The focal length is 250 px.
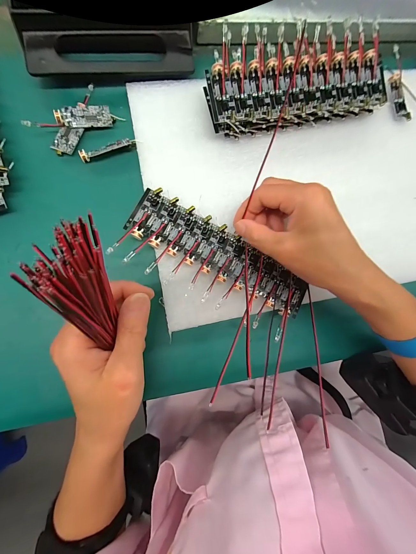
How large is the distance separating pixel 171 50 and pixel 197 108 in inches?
2.08

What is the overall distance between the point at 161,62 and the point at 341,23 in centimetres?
16.0

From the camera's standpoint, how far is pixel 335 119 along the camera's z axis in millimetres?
238

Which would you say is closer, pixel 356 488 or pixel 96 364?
pixel 96 364

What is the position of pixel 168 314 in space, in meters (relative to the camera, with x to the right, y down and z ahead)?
(-0.033, 0.031, 0.208)

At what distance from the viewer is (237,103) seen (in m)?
0.205

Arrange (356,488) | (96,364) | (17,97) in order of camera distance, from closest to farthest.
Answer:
(96,364), (356,488), (17,97)

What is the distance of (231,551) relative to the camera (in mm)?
140

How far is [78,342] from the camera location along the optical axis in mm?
143

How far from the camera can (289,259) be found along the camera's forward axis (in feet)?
0.566

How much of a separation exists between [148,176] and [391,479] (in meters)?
0.291

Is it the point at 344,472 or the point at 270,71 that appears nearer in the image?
the point at 344,472

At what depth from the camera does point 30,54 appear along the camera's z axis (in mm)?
195

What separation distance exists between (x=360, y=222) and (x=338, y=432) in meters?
0.194

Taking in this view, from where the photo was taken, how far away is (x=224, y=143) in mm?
225

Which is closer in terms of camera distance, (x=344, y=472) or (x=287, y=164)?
(x=344, y=472)

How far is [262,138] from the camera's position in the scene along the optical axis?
22.9 cm

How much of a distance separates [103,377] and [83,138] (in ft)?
0.638

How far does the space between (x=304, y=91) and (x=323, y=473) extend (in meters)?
0.304

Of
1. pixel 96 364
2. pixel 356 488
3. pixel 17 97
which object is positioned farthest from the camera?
pixel 17 97

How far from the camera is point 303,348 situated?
25.4 cm

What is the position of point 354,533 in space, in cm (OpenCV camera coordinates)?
(8.9, 15.6, 15.2)

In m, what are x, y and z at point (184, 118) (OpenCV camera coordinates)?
(-0.021, -0.139, 0.219)
